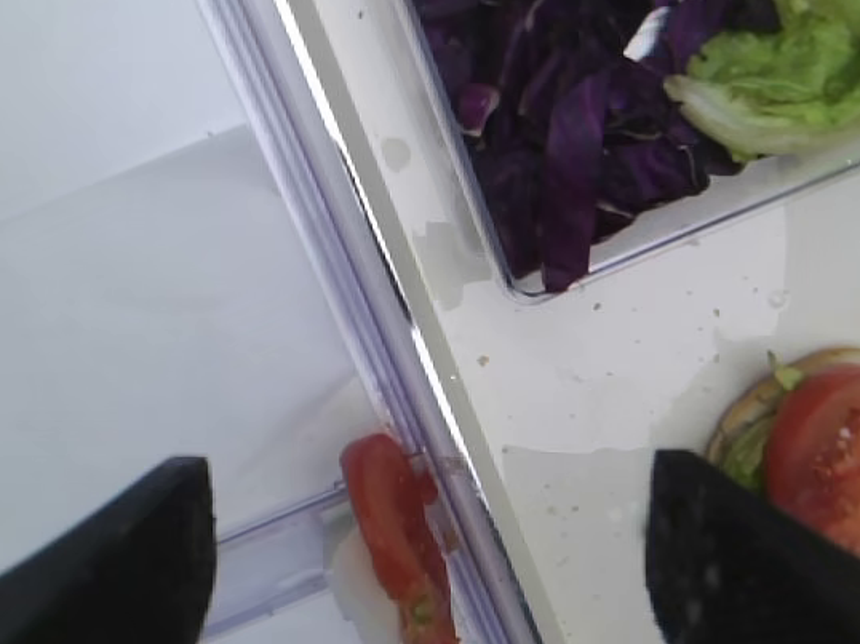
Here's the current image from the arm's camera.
* **hand lateral shift for the green lettuce leaf at x=793, y=91:** right 11.7 cm
* **the green lettuce leaf at x=793, y=91 forward distance from tips along the gripper's pointing direction:** 15.7 cm
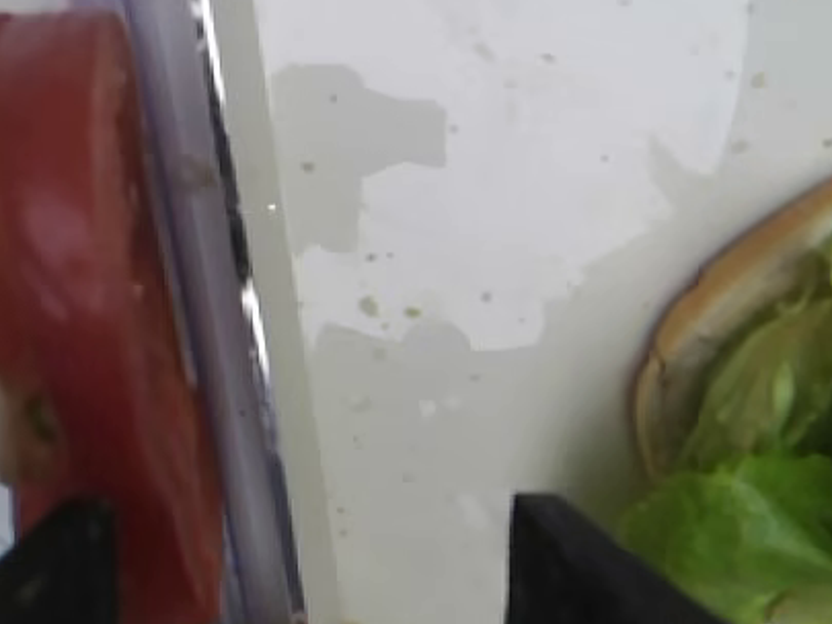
* **hand lateral shift for the tomato slice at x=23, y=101:** left 3.4 cm
* **the tomato slice forward distance from tips along the gripper's pointing direction:** 1.7 cm
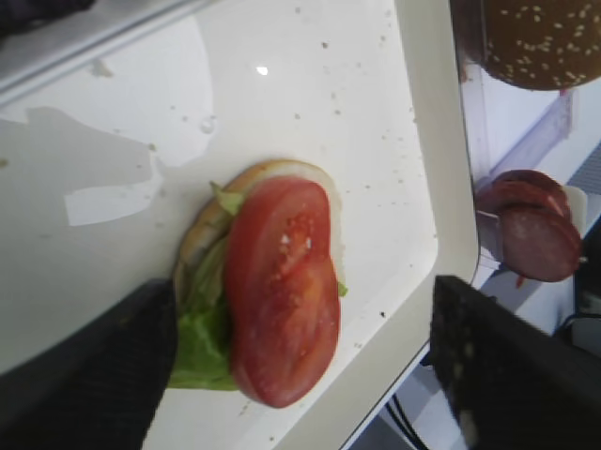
* **hand lateral shift for the tomato slice:** left 0.9 cm
* **the tomato slice forward distance from tips along the gripper's pointing direction:** 4.7 cm
